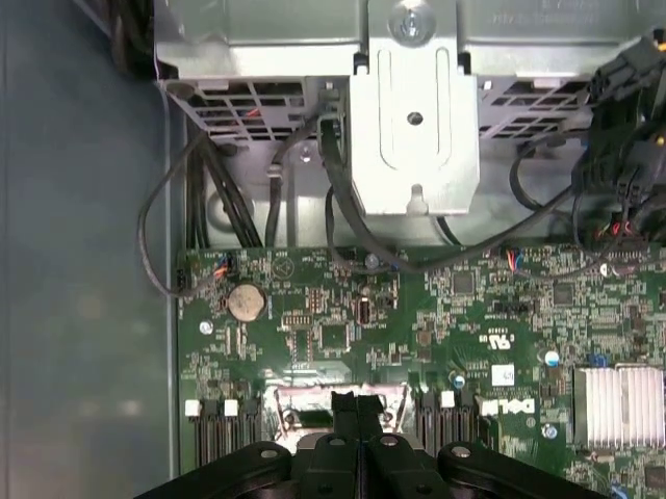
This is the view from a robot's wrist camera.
Query: Need the closer of the point at 109,177 and the point at 247,167 to the camera.
Result: Closer: the point at 109,177
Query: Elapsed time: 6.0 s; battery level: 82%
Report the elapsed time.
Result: 6.0 s
Query: Do you think the point at 497,146 or the metal drive cage seen at 415,125 is closer to the camera?
Result: Should be the metal drive cage seen at 415,125.
Query: how far away is the point at 660,244 from the camera in this shot
I need it in inches.
Result: The point at 660,244 sits about 9.5 inches away.
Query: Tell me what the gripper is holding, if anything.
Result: The gripper doesn't appear to be holding anything.
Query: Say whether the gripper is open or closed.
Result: The gripper is closed.
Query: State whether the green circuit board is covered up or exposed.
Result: The green circuit board is exposed.
Query: What's the depth to the point at 586,399 (inches)?
Result: Looks like 9.1 inches.
